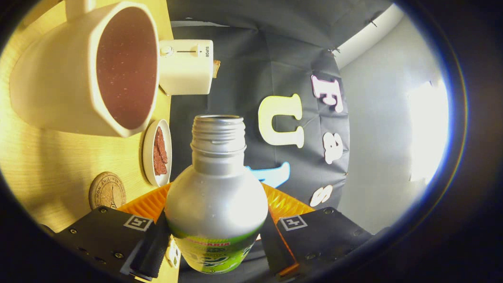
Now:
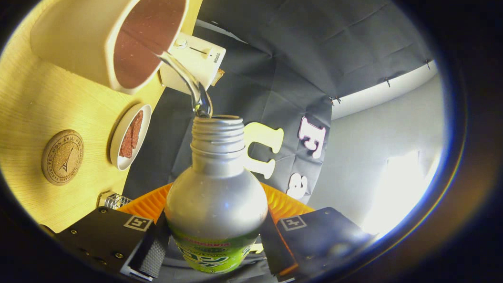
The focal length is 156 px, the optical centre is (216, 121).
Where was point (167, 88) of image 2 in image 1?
[173, 96]
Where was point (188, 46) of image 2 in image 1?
[174, 51]
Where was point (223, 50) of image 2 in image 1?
[209, 42]
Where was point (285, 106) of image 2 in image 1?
[290, 71]
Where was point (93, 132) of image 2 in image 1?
[123, 165]
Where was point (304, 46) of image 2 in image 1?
[282, 10]
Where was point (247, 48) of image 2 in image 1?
[231, 30]
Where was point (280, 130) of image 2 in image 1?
[295, 96]
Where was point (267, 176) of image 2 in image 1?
[299, 144]
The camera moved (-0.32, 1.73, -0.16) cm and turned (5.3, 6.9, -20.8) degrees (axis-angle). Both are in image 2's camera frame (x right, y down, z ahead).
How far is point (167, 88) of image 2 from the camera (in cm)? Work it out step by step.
Same point in image 1: (173, 96)
Lens distortion: too large to triangulate
Depth: about 70.5 cm
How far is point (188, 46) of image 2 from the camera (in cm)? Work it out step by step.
Same point in image 1: (174, 51)
Lens distortion: too large to triangulate
Depth: about 37.2 cm
